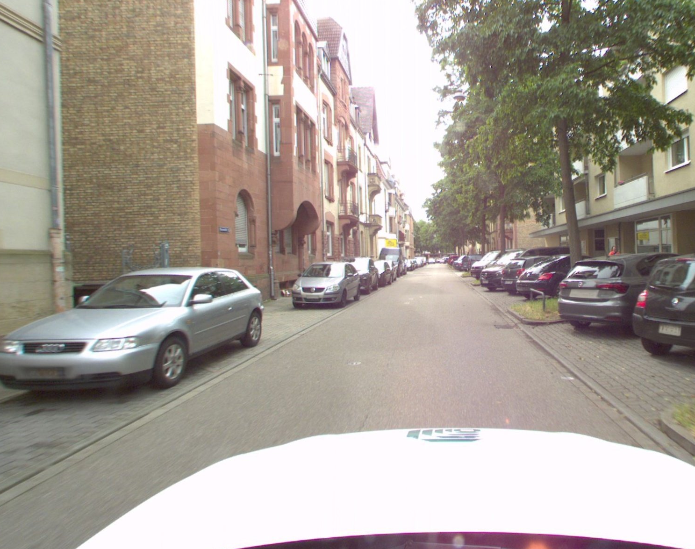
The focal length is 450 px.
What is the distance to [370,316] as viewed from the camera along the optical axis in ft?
40.5

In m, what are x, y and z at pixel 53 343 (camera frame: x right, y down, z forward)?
(-3.03, 0.71, 5.60)

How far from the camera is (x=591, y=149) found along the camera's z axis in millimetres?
13797

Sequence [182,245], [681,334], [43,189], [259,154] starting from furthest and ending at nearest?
[259,154] > [182,245] > [43,189] > [681,334]

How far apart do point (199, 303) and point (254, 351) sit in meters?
1.45

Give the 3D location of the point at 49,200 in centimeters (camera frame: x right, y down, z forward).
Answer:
(-484, -126, 874)

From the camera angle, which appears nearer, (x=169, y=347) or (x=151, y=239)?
(x=169, y=347)

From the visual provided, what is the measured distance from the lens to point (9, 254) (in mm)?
7968

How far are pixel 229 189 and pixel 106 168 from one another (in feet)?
11.0

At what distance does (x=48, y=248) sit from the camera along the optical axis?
8754mm

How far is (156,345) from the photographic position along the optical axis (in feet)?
19.4

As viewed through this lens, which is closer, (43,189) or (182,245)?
(43,189)

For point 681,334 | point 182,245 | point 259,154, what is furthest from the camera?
point 259,154

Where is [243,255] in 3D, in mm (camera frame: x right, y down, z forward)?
(-3273, -642, 16149)

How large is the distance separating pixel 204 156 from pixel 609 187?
2045 centimetres

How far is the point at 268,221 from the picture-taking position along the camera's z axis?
18.3 m

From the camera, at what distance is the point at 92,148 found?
1495cm

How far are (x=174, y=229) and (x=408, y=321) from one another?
7.80m

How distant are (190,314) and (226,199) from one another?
9016 millimetres

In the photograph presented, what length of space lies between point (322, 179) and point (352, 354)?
65.8 feet

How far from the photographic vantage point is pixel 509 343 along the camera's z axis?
773cm

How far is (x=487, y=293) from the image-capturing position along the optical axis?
61.4 ft
